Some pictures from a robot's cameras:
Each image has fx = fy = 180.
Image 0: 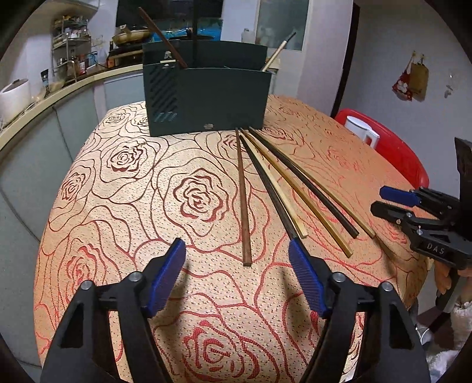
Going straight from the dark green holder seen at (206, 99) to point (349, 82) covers 241 centimetres.
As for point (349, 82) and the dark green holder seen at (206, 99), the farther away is point (349, 82).
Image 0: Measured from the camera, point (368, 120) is 68 centimetres away.
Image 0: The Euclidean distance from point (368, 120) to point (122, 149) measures 101 centimetres.
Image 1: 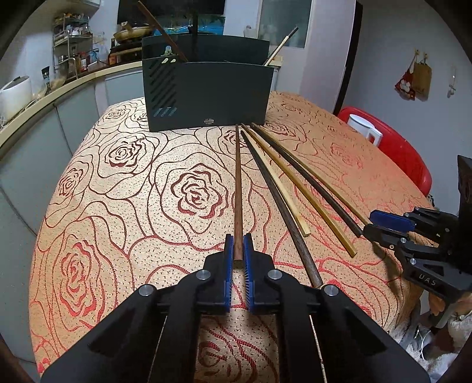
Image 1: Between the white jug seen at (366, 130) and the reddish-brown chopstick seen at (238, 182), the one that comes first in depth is the reddish-brown chopstick.
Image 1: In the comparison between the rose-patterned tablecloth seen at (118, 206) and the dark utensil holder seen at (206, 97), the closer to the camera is the rose-patterned tablecloth.
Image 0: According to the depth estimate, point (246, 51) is 25 centimetres from the camera.
